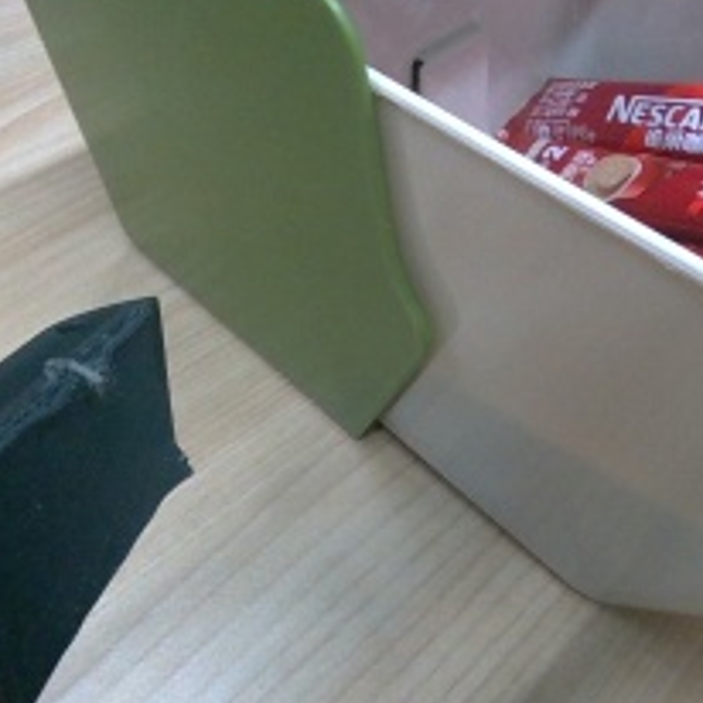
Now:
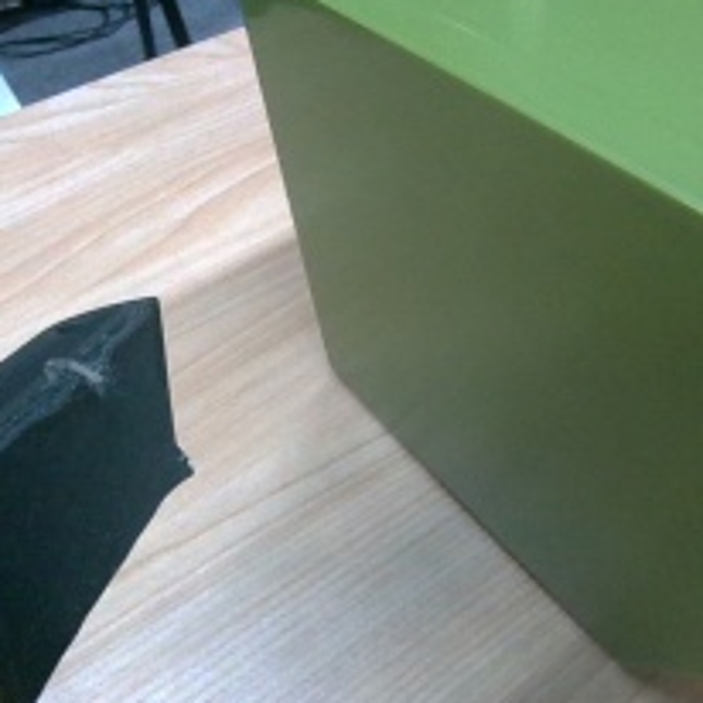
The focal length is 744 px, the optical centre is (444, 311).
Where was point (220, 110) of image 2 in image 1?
hidden
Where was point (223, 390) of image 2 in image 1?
[29, 263]
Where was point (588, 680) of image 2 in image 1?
[329, 449]
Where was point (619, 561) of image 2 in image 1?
[315, 317]
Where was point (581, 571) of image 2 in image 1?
[305, 346]
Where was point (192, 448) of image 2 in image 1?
out of view
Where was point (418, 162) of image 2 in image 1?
out of view
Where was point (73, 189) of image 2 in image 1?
out of view
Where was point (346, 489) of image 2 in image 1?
hidden
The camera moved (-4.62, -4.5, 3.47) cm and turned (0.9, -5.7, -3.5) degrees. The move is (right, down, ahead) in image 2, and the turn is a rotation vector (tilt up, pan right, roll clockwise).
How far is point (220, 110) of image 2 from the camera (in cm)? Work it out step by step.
Match in image 1: hidden, so can't triangulate
Depth by eye ≈ 34.1 cm
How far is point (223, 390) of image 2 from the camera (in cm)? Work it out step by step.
Match in image 1: (29, 263)
Lens distortion: small
Without the rotation = (29, 263) rotated by (-0.9, 5.7, 3.5) degrees = (125, 255)
Parallax in y = 255 - 390 = -135 px
Pixels from centre = 255 - 311 = -56 px
Depth = (focal length · move down - pixels from centre · move ahead) / parallax = (744 · (-4.5) - (-56) · 3.47) / (-135) = (-3348 - (-194.32)) / (-135) = -3153.68 / (-135) = 23.4 cm
